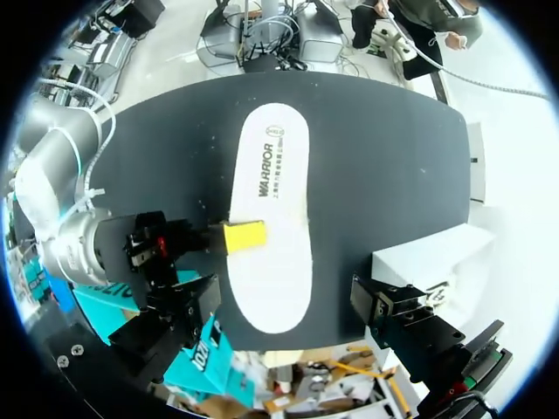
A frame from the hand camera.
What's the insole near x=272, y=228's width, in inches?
Just about 2.9 in.

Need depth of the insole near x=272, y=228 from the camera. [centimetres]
The insole near x=272, y=228 sits about 17.0 cm away.

